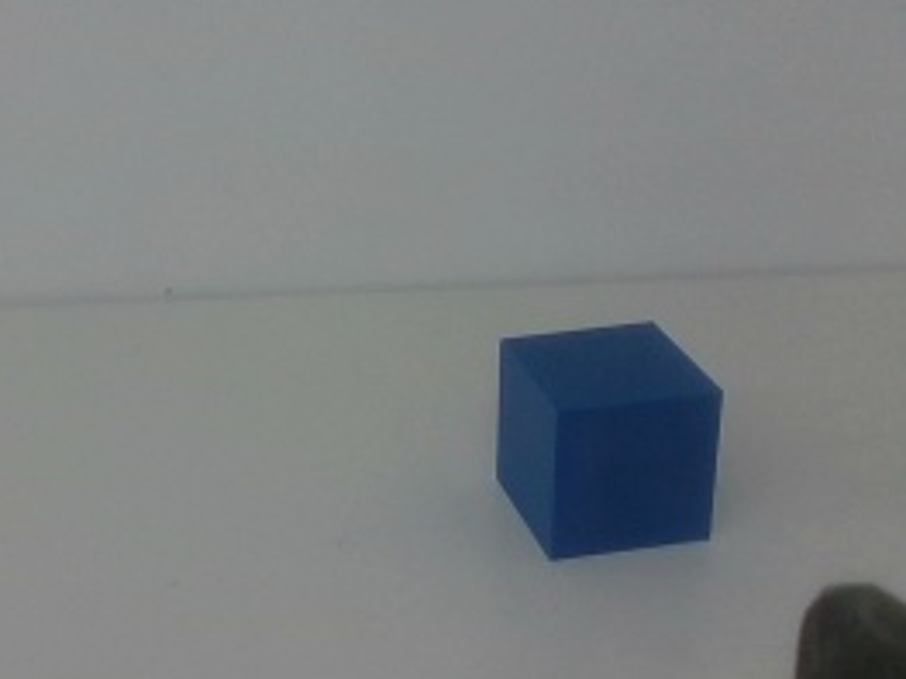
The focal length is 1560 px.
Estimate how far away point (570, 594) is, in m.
0.451
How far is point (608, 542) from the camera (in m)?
0.466
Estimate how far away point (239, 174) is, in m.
0.629
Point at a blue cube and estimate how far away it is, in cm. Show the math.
Pixel: (608, 401)
Edges: (609, 329), (609, 549)
Apparent size = 549 - 329 = 220 px
Actual size: about 6.8 cm
Distance = focal length * actual size / apparent size = 1560 * 6.8 / 220 = 48.2 cm
